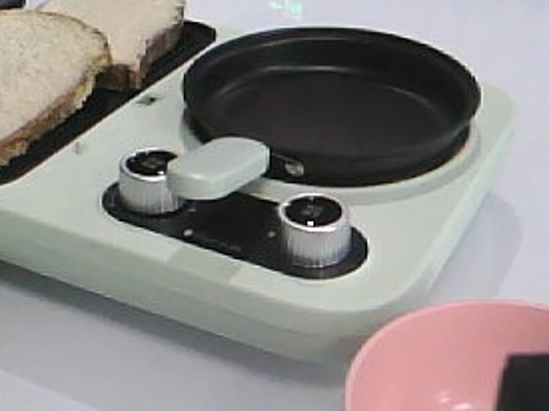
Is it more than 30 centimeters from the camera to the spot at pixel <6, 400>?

Yes

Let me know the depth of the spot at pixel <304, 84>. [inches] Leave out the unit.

23.4

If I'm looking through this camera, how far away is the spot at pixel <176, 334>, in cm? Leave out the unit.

47.9

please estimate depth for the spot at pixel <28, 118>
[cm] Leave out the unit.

50.6

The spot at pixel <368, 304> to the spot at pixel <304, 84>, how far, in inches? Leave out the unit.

8.5

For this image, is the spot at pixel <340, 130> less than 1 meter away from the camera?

Yes

